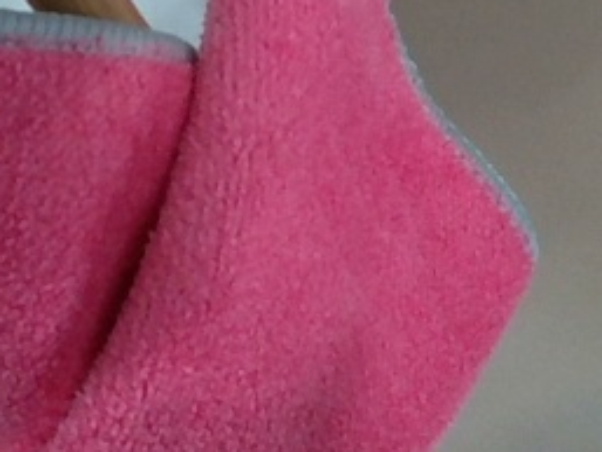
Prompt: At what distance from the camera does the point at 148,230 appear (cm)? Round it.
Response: Roughly 16 cm.

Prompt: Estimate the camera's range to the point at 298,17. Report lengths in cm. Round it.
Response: Roughly 17 cm.

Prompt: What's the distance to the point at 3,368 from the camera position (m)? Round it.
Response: Roughly 0.14 m.

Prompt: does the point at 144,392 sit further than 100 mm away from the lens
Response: Yes.

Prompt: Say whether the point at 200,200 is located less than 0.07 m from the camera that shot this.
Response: No.

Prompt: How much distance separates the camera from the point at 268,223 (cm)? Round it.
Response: Roughly 16 cm.

